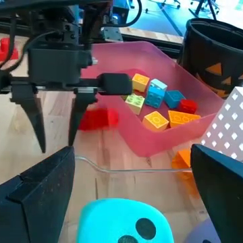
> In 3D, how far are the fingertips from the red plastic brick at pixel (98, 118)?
255 millimeters
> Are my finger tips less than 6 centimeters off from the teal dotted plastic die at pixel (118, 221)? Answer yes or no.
no
